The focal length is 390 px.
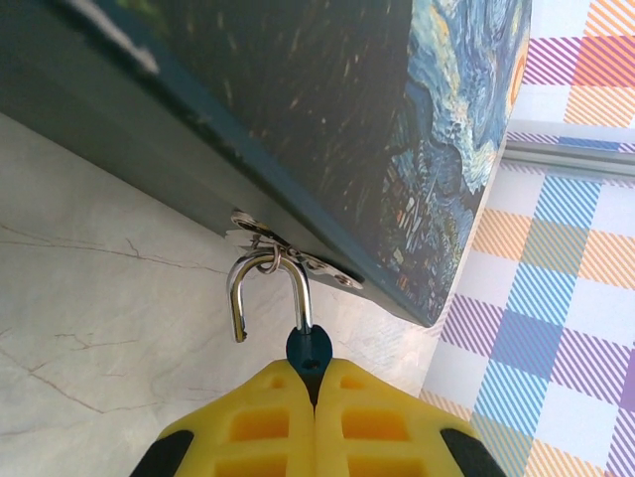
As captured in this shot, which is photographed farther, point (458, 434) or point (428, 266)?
point (428, 266)

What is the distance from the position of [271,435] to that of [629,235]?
771 millimetres

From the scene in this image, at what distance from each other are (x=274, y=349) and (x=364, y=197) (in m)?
0.15

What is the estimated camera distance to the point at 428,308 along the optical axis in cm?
13.0

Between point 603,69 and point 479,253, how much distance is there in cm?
33.2

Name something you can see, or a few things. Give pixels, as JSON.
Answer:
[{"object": "silver shackle", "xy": [236, 290]}]

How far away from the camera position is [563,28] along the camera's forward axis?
0.49 meters

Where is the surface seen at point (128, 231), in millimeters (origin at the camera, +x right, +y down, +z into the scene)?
(-53, -3, 113)

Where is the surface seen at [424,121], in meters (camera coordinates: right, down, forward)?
(0.024, -0.025, 0.082)

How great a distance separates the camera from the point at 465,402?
62.9 cm

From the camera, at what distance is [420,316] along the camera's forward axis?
12.6 centimetres

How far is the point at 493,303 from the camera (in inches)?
26.46

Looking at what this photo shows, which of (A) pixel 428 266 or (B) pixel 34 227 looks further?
(A) pixel 428 266

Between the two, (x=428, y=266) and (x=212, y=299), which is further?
(x=212, y=299)

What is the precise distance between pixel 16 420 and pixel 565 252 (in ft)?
2.48

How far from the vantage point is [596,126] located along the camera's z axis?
24.56 inches

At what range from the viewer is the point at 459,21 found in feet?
0.28

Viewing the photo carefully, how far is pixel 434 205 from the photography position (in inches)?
4.07
